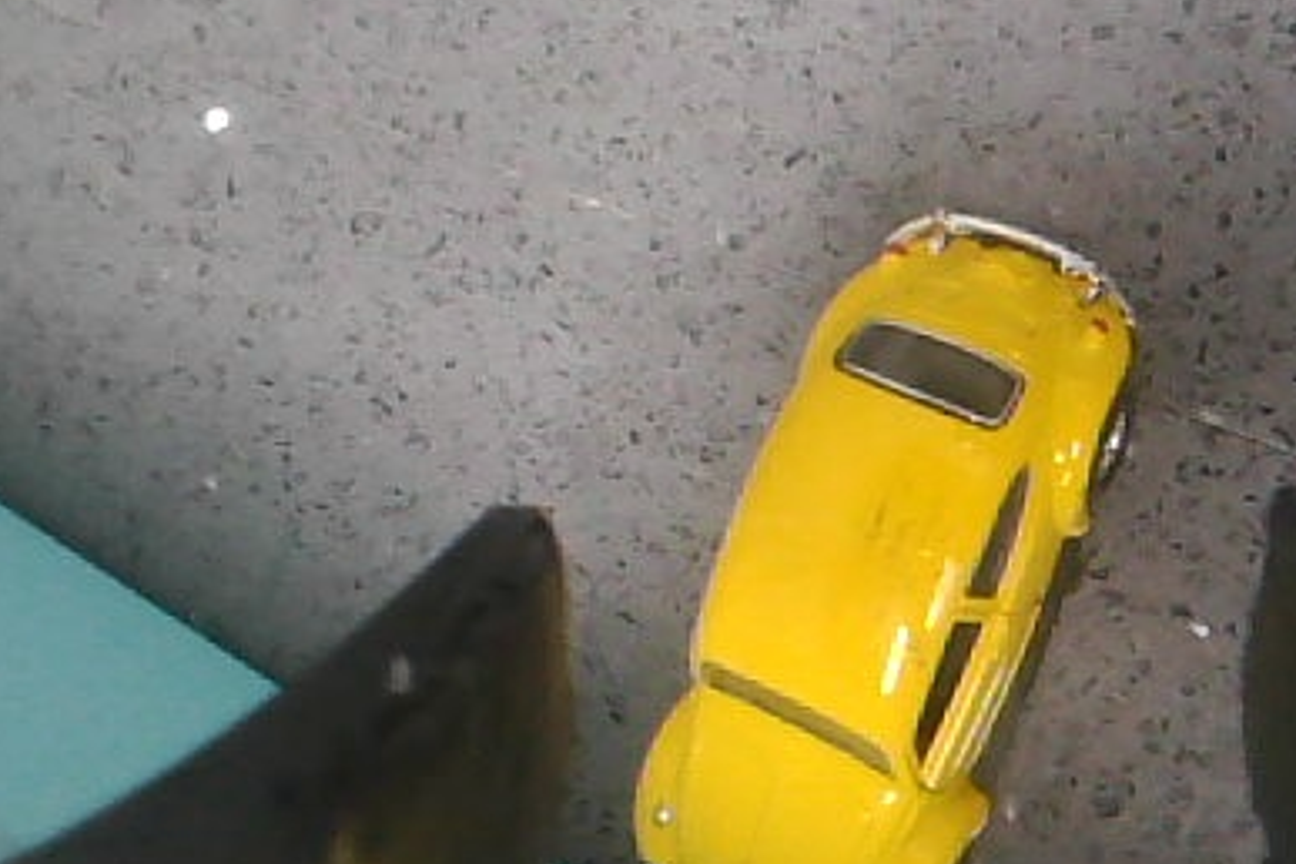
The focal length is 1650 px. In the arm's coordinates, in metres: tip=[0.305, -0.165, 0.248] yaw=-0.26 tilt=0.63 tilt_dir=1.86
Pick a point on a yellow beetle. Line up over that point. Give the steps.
Yellow beetle: pixel (952, 420)
Spot straight below the gripper: (1194, 612)
Gap right in the picture ~ -0.026 m
Gap up in the picture ~ 0.025 m
Picture right, in the arm's axes = (cos(yaw), sin(yaw)) = (cos(-0.26), sin(-0.26)) = (0.966, -0.257)
Picture up, in the arm's axes = (-sin(yaw), cos(yaw)) = (0.257, 0.966)
Move = gap right * picture right + gap up * picture up = -0.026 * (0.966, -0.257) + 0.025 * (0.257, 0.966) = (-0.019, 0.031) m
New position = tip + move = (0.305, -0.165) + (-0.019, 0.031) = (0.286, -0.134) m
Distance to move = sqrt((-0.019)**2 + 0.031**2) = 0.036 m
Lined up before the move (within 0.02 m)? 0.036 >= 0.02, so no
